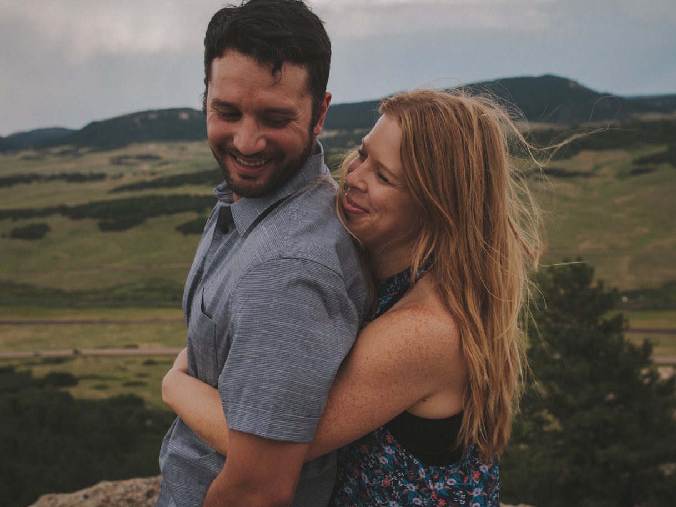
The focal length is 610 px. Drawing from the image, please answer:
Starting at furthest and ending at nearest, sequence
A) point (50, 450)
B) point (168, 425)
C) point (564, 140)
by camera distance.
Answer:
point (168, 425) → point (50, 450) → point (564, 140)

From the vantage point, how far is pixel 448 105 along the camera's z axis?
8.69 feet

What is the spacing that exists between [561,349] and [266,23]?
67.3 ft

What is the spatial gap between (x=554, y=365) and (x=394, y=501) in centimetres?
1935

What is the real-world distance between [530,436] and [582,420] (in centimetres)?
324

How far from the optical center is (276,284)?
83.6 inches

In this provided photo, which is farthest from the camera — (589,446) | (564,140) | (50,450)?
(50,450)

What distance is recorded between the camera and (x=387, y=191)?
264cm

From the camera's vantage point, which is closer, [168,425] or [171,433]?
[171,433]

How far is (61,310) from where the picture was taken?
80.0m

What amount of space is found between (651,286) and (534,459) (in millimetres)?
67469

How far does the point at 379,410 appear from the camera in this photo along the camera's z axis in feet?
7.50

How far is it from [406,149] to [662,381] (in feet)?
71.0

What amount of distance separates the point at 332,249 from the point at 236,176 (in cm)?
67

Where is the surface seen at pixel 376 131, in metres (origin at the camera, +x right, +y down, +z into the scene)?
(0.18, -0.54, 2.73)

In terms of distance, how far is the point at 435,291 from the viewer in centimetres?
257

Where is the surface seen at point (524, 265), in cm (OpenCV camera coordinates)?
(94, 6, 304)

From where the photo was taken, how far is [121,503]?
5.05 meters

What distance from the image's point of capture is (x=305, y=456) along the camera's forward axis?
7.35 feet

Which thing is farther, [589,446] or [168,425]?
[168,425]

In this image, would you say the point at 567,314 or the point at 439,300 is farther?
the point at 567,314

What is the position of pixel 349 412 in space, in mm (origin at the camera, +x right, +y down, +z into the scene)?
(45, 599, 2262)

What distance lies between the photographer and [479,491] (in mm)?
2589
